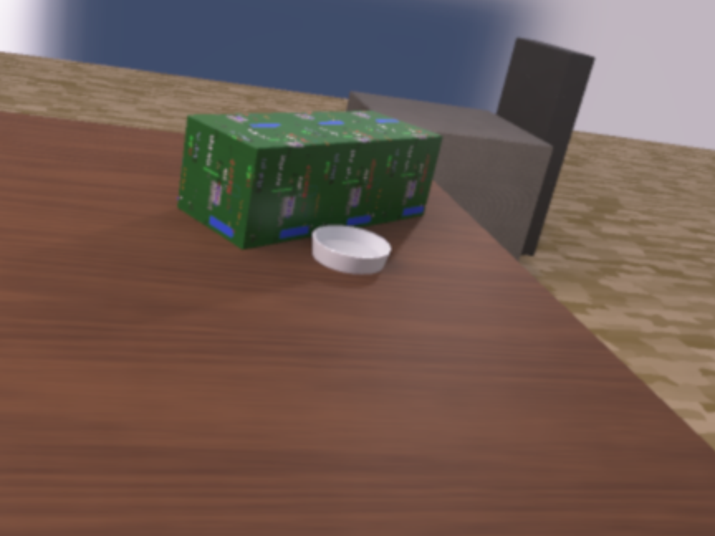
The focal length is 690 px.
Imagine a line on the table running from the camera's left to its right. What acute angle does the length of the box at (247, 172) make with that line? approximately 46°
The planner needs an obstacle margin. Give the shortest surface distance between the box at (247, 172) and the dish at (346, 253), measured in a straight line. approximately 0.01 meters
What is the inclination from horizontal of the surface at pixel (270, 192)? approximately 90°
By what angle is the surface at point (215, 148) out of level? approximately 90°
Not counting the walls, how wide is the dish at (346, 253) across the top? approximately 0.06 meters
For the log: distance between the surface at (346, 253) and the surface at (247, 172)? approximately 0.10 meters
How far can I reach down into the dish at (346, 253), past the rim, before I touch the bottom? approximately 0.01 meters
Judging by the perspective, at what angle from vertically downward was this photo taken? approximately 67°
